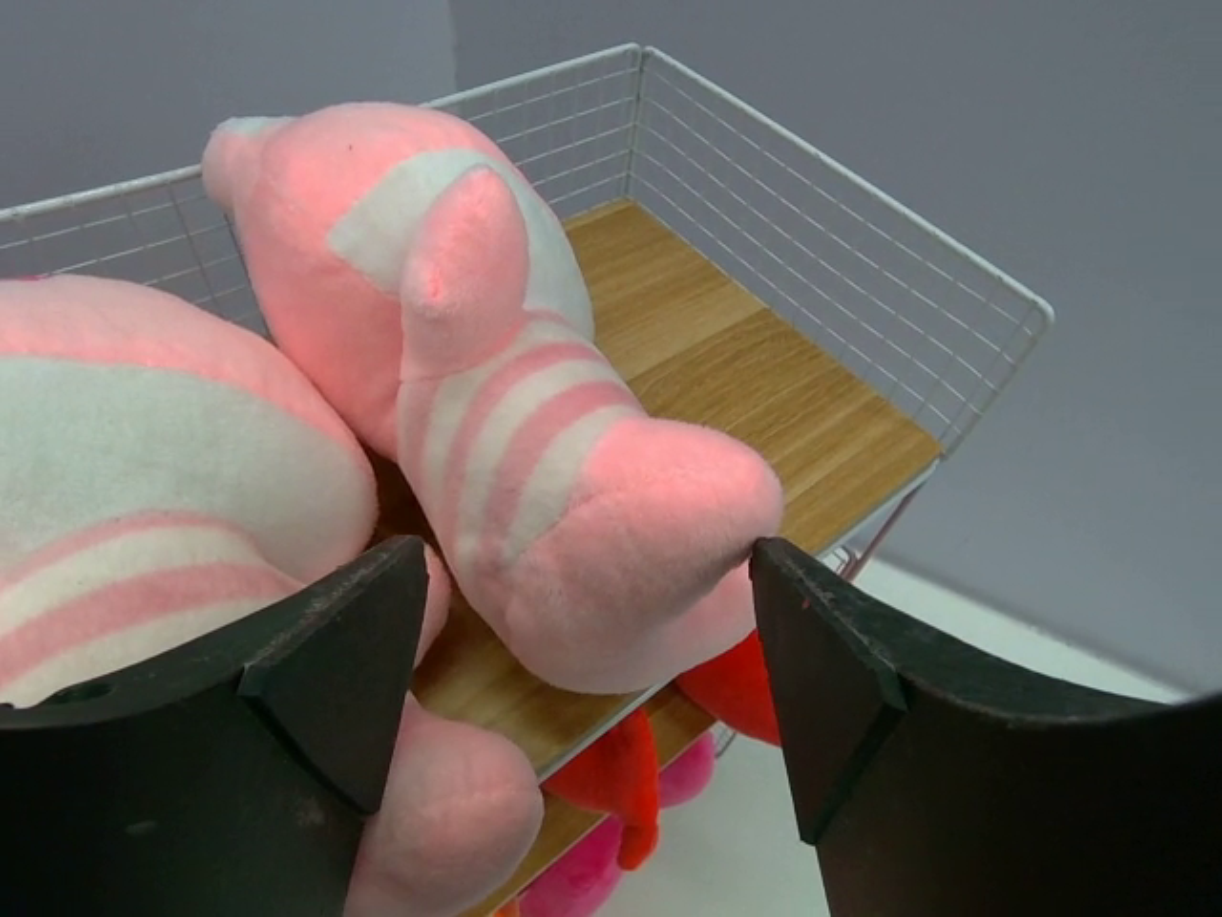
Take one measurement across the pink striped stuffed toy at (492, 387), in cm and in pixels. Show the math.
Physical size ≈ 17.5 cm
Endpoints: (264, 119), (719, 652)
Apparent size = √((719 − 264)² + (652 − 119)²) = 701 px
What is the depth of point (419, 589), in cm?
15.0
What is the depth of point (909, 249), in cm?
25.9
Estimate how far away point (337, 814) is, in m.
0.106
